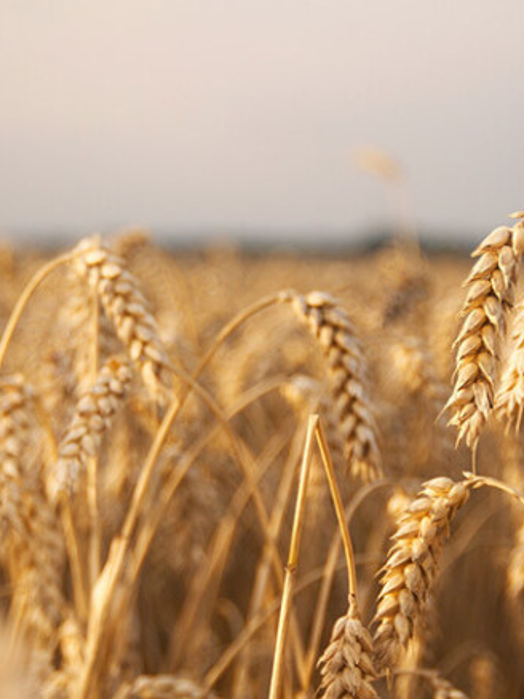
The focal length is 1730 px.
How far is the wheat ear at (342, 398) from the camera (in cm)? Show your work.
Opposite edges: (312, 291), (377, 478)
Actual span ≈ 7.3 cm
Apparent span = sqrt((377 - 312)^2 + (478 - 291)^2) = 198 px
Depth = focal length * actual span / apparent span = 1730 * 7.3 / 198 = 63.8 cm
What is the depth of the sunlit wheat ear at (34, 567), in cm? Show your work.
Opposite edges: (37, 480), (37, 654)
Actual span ≈ 7.2 cm
Apparent span = 654 - 480 = 174 px
Depth = focal length * actual span / apparent span = 1730 * 7.2 / 174 = 71.6 cm
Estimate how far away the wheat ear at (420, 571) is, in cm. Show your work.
Opposite edges: (448, 477), (380, 663)
Actual span ≈ 6.4 cm
Apparent span = sqrt((448 - 380)^2 + (663 - 477)^2) = 198 px
Depth = focal length * actual span / apparent span = 1730 * 6.4 / 198 = 55.9 cm
